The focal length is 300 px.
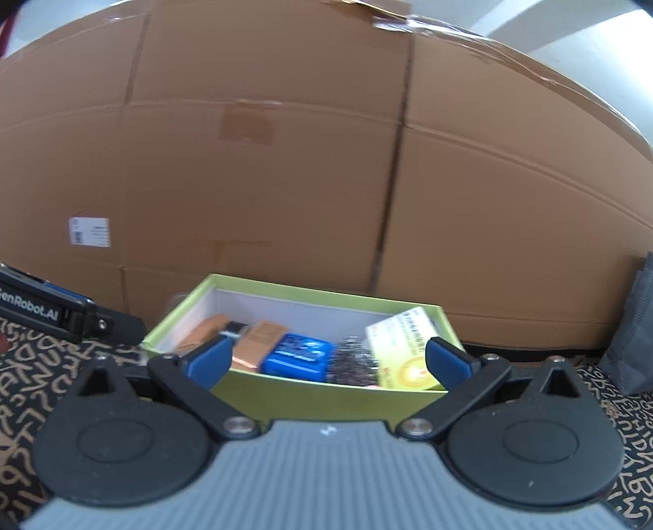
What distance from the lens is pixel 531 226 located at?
32.7 cm

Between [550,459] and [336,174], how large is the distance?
1.004 feet

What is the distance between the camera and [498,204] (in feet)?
1.046

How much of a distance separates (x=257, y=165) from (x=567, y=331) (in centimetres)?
52.4

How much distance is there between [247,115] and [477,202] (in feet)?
0.896

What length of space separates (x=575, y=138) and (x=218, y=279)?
1.678ft

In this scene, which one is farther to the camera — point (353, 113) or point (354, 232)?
point (354, 232)

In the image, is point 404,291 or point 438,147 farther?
point 404,291

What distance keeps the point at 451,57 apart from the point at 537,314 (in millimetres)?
366

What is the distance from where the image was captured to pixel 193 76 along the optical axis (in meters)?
0.262

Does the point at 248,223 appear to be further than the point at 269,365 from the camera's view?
Yes

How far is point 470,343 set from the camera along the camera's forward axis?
37.2cm

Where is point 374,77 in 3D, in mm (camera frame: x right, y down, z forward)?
(47, -205, 277)

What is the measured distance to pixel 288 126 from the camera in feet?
0.951

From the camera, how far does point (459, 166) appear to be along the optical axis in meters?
0.305

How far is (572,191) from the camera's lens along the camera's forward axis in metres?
0.312

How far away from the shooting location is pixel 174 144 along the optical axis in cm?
28.4

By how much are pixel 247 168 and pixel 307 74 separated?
0.394 feet

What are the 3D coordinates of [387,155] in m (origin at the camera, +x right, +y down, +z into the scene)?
(0.062, -0.121, 0.306)

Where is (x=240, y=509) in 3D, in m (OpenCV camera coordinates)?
(-0.014, 0.037, 0.034)

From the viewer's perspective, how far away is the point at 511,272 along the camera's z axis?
0.346 m
